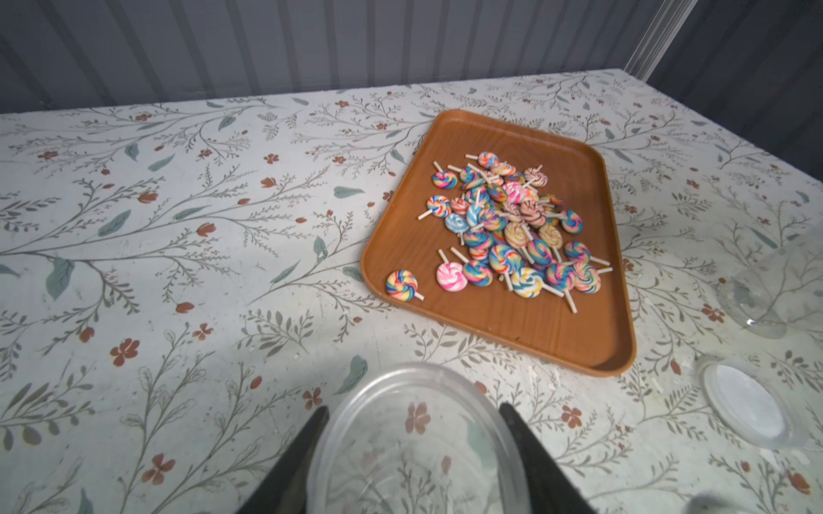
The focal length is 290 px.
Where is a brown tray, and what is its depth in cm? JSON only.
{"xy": [587, 341], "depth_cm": 22.6}
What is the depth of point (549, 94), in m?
0.496
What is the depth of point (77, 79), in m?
0.334
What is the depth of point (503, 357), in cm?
21.5
